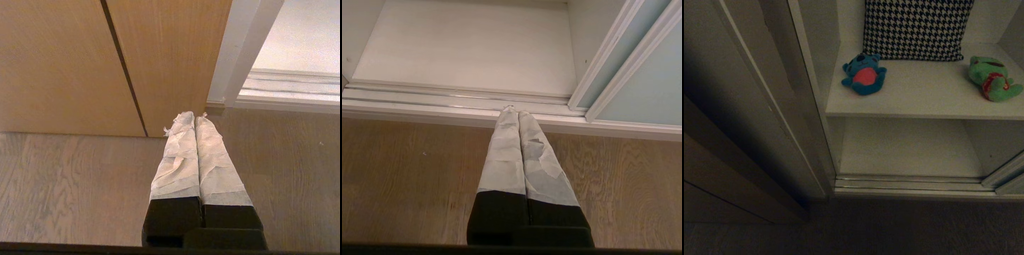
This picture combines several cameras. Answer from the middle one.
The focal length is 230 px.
Estimate, in the real 3D scene, the distance from the door track located at [445, 97] to the sliding wardrobe door located at [667, 71].
[A] 0.34 m [B] 1.15 m [C] 2.12 m [D] 0.63 m
Answer: D
Depth reading at the spot at pixel [489, 100]?
[A] 1.34 m [B] 0.77 m
Answer: B
Tell me how far into the scene the door track located at [445, 97] sits, measured from the camera.
[A] 0.40 m [B] 0.76 m
Answer: B
What's the distance to the sliding wardrobe door located at [667, 71] from the camera position?
[A] 0.84 m [B] 1.94 m [C] 1.28 m [D] 0.55 m
Answer: D
Is the spot at pixel [674, 15] more than 0.24 m from where the picture was taken?
[A] Yes [B] No
Answer: A
Work out how far the spot at pixel [432, 56] is from the camera's viewpoint.
[A] 0.82 m [B] 1.49 m [C] 4.91 m [D] 2.70 m
Answer: A
Estimate, in the real 3D scene, the distance from the spot at pixel [489, 100] to the spot at pixel [370, 26].
[A] 0.28 m [B] 0.55 m
Answer: B
